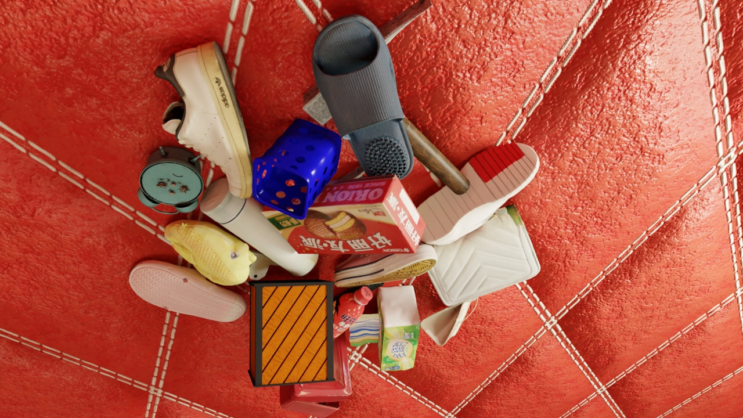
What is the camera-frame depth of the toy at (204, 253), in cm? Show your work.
Edge pixels: (165, 226), (248, 275)
Actual size across the line of sight ≈ 16.4 cm
Size in pixels = √((248 − 165)² + (275 − 226)²) = 96 px
Focal length ≈ 530 px
Depth = focal length × actual size ÷ size in pixels = 530 × 16.4 ÷ 96 = 90.5 cm
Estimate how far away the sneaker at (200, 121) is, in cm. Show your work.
Edge pixels: (190, 48), (239, 197)
Actual size across the line of sight ≈ 21.3 cm
Size in pixels = √((239 − 190)² + (197 − 48)²) = 157 px
Depth = focal length × actual size ÷ size in pixels = 530 × 21.3 ÷ 157 = 71.9 cm
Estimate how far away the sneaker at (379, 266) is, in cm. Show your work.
Edge pixels: (334, 273), (437, 258)
Actual size across the line of sight ≈ 19.0 cm
Size in pixels = √((437 − 334)² + (273 − 258)²) = 104 px
Depth = focal length × actual size ÷ size in pixels = 530 × 19.0 ÷ 104 = 96.8 cm
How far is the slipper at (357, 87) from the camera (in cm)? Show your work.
Edge pixels: (342, 17), (377, 176)
Actual size across the line of sight ≈ 21.3 cm
Size in pixels = √((377 − 342)² + (176 − 17)²) = 163 px
Depth = focal length × actual size ÷ size in pixels = 530 × 21.3 ÷ 163 = 69.3 cm
